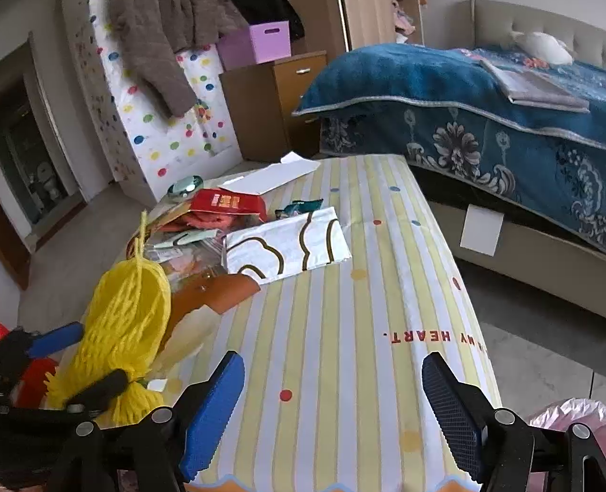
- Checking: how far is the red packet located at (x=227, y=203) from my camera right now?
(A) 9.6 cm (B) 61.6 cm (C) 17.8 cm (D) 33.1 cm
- D
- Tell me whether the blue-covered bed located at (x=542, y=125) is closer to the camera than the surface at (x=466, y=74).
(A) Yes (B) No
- A
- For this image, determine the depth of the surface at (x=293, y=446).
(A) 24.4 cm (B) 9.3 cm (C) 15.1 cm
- C
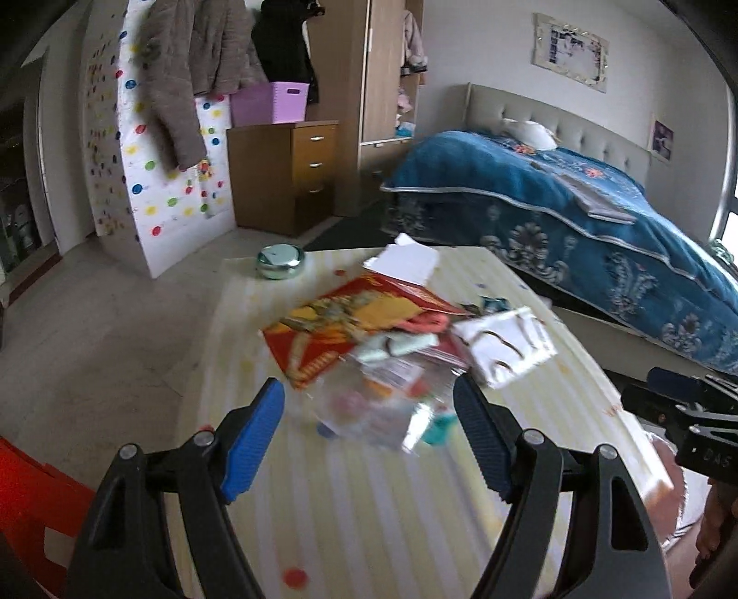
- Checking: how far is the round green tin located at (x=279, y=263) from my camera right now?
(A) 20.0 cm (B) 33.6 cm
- B
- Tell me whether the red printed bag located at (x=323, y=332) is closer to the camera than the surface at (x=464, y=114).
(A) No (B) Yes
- B
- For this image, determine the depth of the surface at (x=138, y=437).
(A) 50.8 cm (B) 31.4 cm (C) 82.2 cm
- A
